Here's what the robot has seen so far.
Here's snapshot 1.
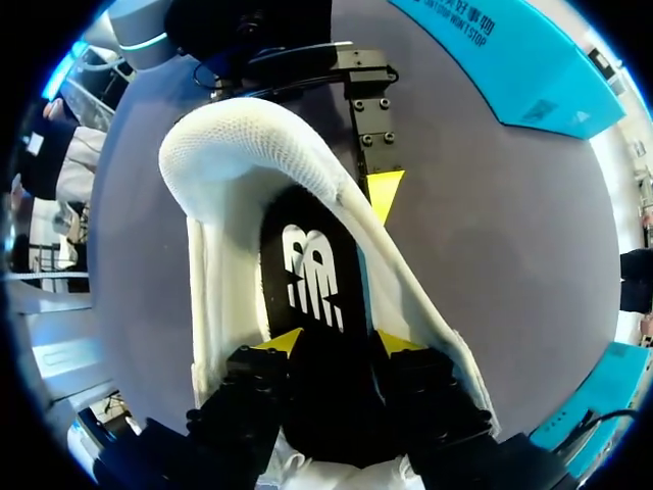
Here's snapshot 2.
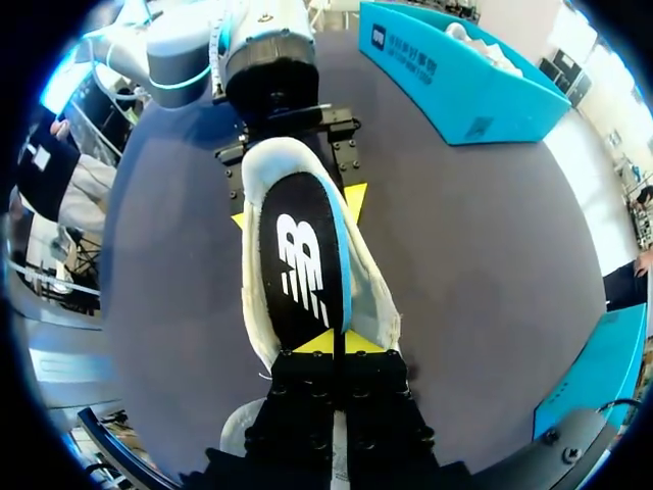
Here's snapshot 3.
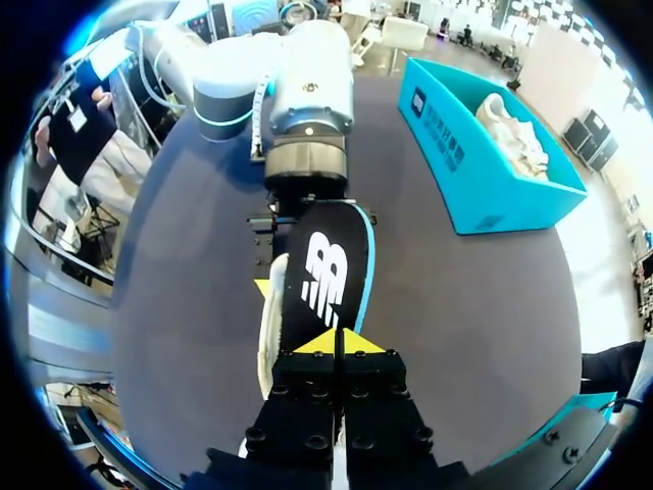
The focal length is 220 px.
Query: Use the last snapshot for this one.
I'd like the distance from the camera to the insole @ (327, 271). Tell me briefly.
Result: 12.4 cm, roughly.
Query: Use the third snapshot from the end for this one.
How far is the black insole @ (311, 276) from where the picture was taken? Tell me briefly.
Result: The depth is 11.5 cm.
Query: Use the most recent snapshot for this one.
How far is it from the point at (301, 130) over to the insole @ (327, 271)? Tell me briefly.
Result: Around 15.0 cm, point to point.
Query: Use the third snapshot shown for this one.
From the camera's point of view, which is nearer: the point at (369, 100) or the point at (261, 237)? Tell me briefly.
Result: That would be the point at (261, 237).
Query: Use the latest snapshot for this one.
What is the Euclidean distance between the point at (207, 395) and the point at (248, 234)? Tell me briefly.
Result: Somewhere around 23.8 cm.
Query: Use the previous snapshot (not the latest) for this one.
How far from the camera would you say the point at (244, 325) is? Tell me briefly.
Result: Somewhere near 19.0 cm.
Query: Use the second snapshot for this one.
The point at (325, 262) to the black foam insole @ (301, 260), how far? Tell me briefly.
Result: Around 1.5 cm, point to point.
